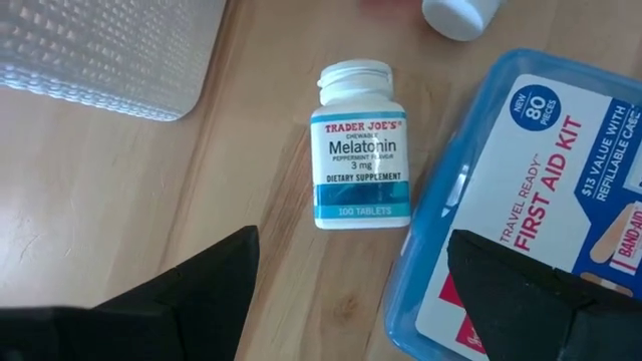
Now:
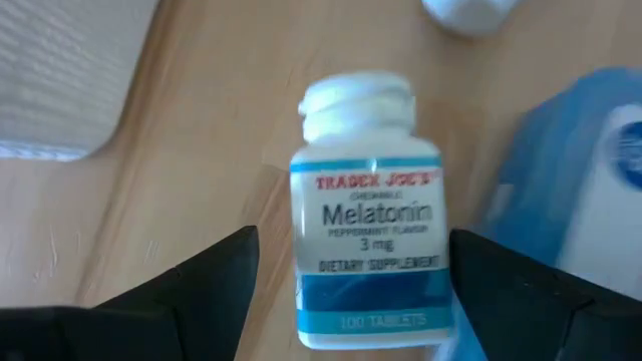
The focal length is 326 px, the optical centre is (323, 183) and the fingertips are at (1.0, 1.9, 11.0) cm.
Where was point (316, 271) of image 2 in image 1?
[325, 181]
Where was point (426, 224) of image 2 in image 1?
[393, 153]
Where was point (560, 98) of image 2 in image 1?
[487, 71]
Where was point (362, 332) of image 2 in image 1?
[352, 217]
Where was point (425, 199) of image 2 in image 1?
[392, 137]
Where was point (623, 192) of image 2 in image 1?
[518, 130]
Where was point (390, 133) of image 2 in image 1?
[375, 98]
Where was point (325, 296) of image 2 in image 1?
[330, 196]
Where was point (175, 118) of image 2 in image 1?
[236, 92]
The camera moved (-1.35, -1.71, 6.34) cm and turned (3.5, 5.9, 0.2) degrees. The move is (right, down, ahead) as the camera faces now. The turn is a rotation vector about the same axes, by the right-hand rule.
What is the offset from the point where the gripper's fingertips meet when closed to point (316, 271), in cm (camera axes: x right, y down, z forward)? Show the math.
In image 1: (325, 181)
Lens distortion: small
With the camera's turn undone = (325, 181) rotated by (-3.5, -5.9, -0.2) degrees = (291, 201)
Disparity in y = 201 - 271 = -70 px
Pixels from centre = 201 - 183 = 18 px
Depth = (focal length × move down - pixels from centre × move ahead) / disparity = (326 × (-1.71) - 18 × 6.34) / (-70) = (-557.46 - 114.12) / (-70) = -671.58 / (-70) = 9.6 cm
Right of the camera = (x - centre x) × depth / focal length = (316 - 323) × 9.6 / 326 = -0.2 cm
Down from the camera = (y - centre y) × depth / focal length = (271 - 183) × 9.6 / 326 = 2.6 cm
Offset = (right, down, depth) - fingertips = (-0.2, 2.6, 9.6) - (1.0, 1.9, 11.0) = (-1.2, 0.7, -1.4) cm
Between the fingers? yes
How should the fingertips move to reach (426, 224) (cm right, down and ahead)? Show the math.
In image 1: (393, 153)
Lens distortion: small
With the camera's turn undone = (393, 153) rotated by (-3.5, -5.9, -0.2) degrees = (358, 173)
Disparity in x = 358 - 426 = -68 px
Pixels from centre = 358 - 323 = 35 px
Depth = (focal length × move right - pixels from centre × move ahead) / disparity = (326 × (-1.35) - 35 × 6.34) / (-68) = (-440.1 - 221.9) / (-68) = -662 / (-68) = 9.7 cm
Right of the camera = (x - centre x) × depth / focal length = (426 - 323) × 9.7 / 326 = 3.1 cm
Down from the camera = (y - centre y) × depth / focal length = (224 - 183) × 9.7 / 326 = 1.2 cm
Offset = (right, down, depth) - fingertips = (3.1, 1.2, 9.7) - (1.0, 1.9, 11.0) = (2.1, -0.7, -1.3) cm
Between the fingers? maybe
